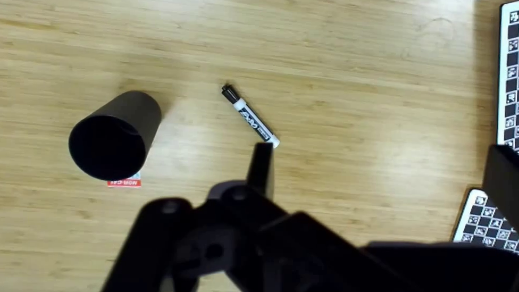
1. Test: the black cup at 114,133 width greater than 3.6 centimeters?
yes
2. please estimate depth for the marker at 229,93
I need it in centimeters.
Maybe 55.9 centimeters.
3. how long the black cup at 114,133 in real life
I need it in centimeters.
12.3 centimeters, roughly.
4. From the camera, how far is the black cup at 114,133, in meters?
Maybe 0.544 meters.
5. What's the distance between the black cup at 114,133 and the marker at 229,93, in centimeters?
Approximately 16.8 centimeters.
